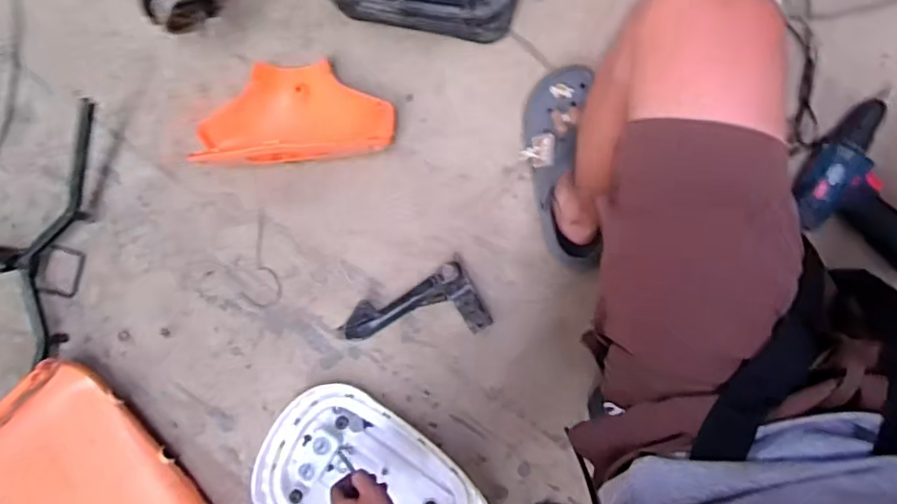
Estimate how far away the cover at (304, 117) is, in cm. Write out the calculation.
Edge pixels: (196, 129), (396, 117)
True size ≈ 29.0 cm
Apparent size = √((396 − 196)² + (129 − 117)²) = 200 px
Focal length ≈ 610 px
Depth = focal length × true size / apparent size = 610 × 29.0 / 200 = 88.5 cm
